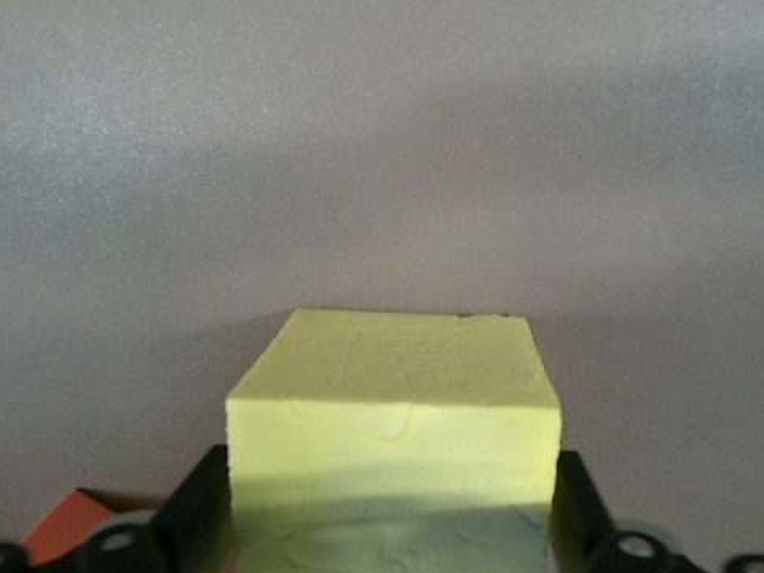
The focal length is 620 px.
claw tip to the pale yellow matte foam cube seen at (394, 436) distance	5.4 cm
